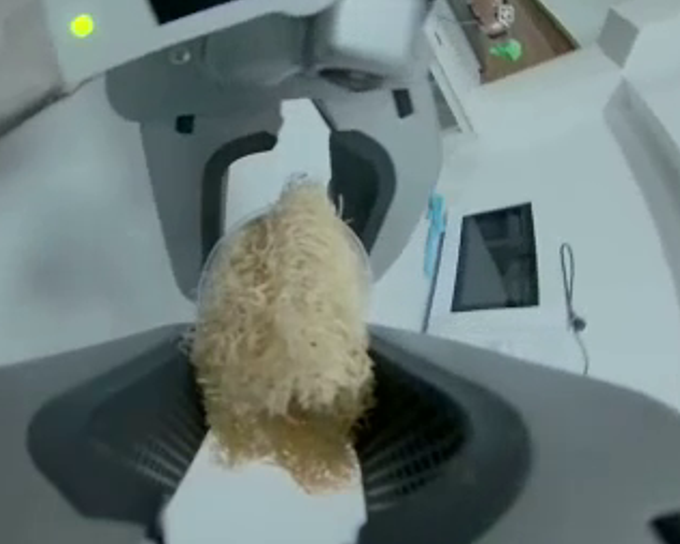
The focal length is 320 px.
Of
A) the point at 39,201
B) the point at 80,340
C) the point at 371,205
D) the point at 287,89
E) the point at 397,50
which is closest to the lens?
the point at 397,50

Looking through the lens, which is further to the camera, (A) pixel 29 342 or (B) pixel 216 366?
(A) pixel 29 342

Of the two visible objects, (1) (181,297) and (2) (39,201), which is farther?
(1) (181,297)

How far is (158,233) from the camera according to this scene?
261 mm

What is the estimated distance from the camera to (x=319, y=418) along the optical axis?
0.077 meters

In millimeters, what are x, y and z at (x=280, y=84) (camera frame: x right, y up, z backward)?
(-20, 66, -101)

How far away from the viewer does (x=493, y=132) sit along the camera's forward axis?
4.901 feet

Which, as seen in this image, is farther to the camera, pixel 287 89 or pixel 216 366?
pixel 287 89

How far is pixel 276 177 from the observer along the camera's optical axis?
38.0cm

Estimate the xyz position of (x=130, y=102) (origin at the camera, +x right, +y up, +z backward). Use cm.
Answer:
(-7.7, 5.9, -9.2)

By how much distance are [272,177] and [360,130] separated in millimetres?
276

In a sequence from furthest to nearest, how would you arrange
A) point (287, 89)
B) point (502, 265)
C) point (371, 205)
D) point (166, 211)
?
point (502, 265), point (371, 205), point (166, 211), point (287, 89)

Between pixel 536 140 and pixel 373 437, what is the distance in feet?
5.826

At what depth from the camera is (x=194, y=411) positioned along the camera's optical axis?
8.2cm

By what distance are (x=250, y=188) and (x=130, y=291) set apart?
0.172 meters

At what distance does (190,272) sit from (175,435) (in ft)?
0.276

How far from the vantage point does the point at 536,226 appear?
2.073 ft

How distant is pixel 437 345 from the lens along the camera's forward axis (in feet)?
0.265

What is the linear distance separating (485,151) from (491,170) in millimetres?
160

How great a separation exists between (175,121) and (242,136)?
0.089 ft

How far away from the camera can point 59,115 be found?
7.02 inches

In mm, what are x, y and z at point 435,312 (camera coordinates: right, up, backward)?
(183, -82, -653)

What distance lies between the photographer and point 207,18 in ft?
0.182
